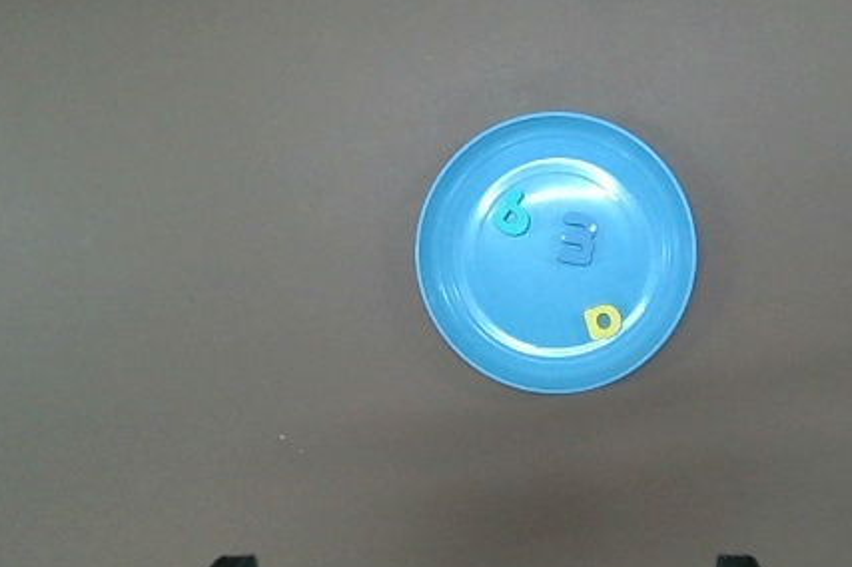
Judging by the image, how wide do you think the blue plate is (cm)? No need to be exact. 20 centimeters
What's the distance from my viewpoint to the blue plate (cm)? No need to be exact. 56 centimeters
